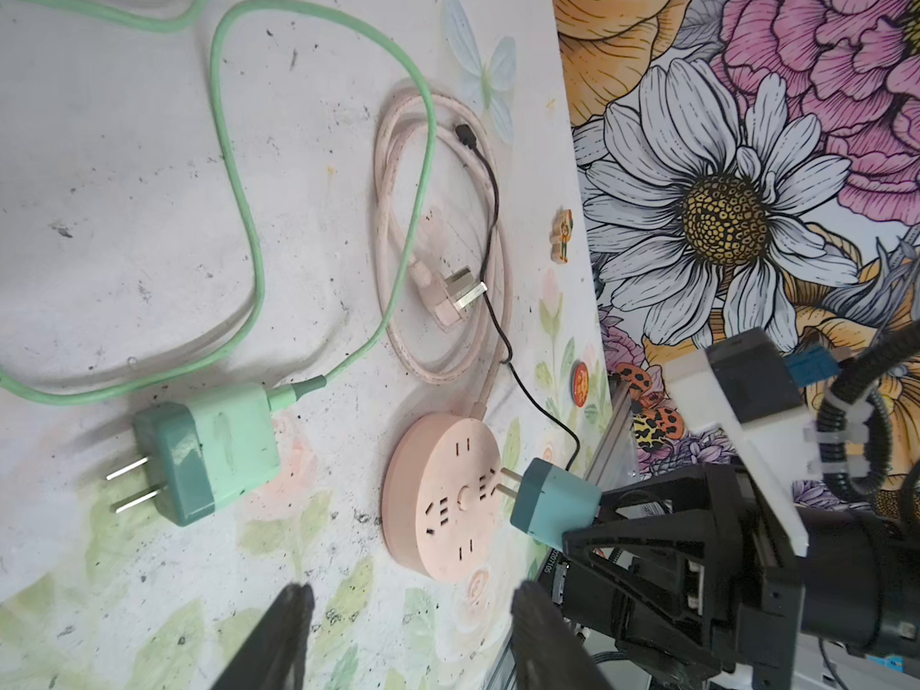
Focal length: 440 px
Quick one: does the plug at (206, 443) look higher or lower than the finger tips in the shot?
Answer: The plug at (206, 443) is higher in the shot.
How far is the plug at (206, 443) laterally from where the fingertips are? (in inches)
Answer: 3 inches left.
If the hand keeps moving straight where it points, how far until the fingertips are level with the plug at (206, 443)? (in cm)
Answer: That'd be 7 centimetres.
